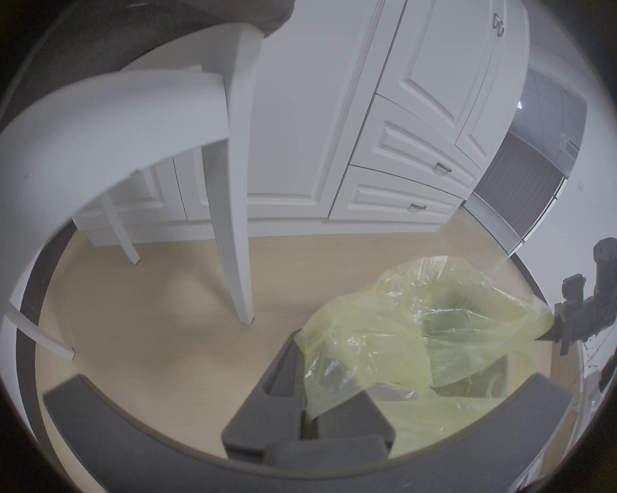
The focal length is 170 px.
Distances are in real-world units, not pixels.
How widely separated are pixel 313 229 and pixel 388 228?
1.169 feet

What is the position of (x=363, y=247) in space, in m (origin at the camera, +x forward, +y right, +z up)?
(0.592, 0.203, -0.003)

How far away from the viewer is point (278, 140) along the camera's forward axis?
11.96 inches

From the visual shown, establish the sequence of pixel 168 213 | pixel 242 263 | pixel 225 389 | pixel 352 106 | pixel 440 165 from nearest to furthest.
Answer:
pixel 242 263
pixel 225 389
pixel 352 106
pixel 168 213
pixel 440 165

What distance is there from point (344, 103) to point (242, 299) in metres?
0.416

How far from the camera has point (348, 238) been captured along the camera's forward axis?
1.996 ft

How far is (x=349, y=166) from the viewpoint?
0.395 meters

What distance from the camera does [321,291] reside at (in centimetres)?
43.1

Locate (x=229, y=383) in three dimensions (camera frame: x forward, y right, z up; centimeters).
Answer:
(23.8, -14.7, -25.5)

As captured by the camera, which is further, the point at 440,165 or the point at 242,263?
the point at 440,165

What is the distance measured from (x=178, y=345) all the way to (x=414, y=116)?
762 millimetres

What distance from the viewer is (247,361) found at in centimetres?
27.6

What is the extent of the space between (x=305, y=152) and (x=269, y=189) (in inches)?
4.79

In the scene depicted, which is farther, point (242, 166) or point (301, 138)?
point (301, 138)

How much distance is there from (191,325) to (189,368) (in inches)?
3.51

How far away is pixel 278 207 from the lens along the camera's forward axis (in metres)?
0.434

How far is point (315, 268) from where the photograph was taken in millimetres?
479

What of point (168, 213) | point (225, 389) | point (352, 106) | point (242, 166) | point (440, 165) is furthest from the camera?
point (440, 165)

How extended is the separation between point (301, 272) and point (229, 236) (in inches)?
12.90

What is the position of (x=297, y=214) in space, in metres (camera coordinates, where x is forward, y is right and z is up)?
(0.470, -0.030, 0.093)

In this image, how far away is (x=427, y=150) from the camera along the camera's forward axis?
0.402 meters

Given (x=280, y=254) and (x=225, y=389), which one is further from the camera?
(x=280, y=254)

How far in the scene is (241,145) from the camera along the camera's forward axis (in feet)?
0.322
